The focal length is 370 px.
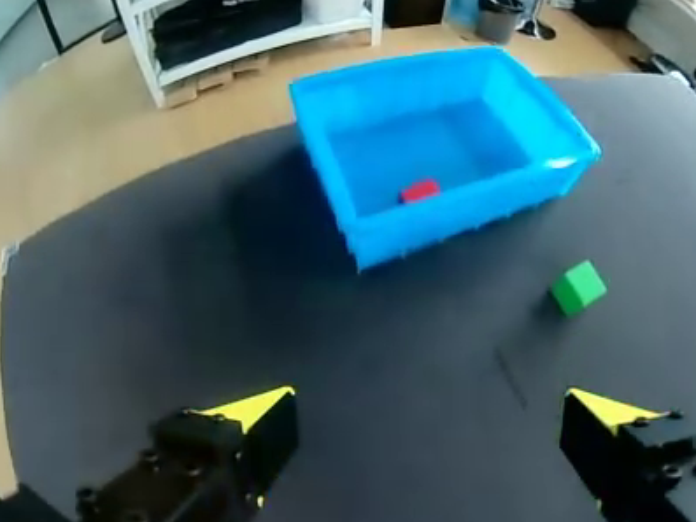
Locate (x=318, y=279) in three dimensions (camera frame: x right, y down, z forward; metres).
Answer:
(-0.023, 0.014, 0.288)

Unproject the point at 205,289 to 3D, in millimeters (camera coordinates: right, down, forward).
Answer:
(-119, 23, 290)

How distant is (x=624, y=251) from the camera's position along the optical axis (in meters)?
0.280

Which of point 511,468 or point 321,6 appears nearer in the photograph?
point 511,468

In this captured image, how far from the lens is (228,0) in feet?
4.452

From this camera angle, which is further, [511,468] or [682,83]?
[682,83]

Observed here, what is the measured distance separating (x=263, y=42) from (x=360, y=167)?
1.514 metres

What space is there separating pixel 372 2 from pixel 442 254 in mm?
1699

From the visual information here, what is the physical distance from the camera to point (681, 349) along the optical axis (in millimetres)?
229

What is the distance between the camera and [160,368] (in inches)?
10.28

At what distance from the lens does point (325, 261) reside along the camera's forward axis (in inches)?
11.61

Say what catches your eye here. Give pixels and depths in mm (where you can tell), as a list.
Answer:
- small green cube (579,288): 238 mm
- red cube (418,191)
- blue plastic box (447,226): 275 mm

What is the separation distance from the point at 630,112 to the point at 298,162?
17.99 inches

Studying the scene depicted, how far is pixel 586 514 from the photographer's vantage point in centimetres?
18.3

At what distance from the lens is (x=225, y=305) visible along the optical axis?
0.283m

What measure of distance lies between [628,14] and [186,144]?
3085 millimetres

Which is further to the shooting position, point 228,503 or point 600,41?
point 600,41

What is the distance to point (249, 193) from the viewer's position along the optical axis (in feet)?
1.088
